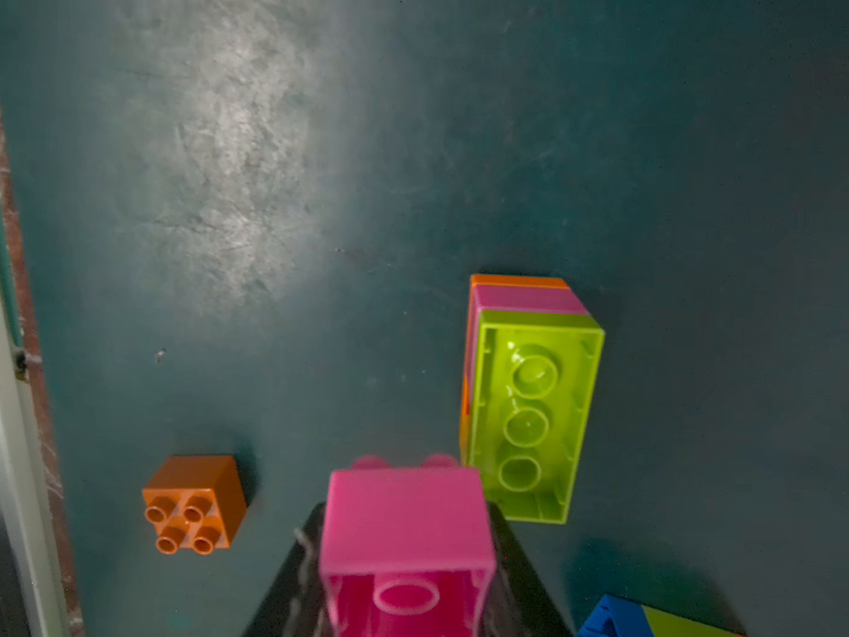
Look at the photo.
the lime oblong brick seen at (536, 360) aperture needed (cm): 3
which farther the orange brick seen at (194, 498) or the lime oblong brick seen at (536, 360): orange brick
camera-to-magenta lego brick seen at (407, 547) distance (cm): 7
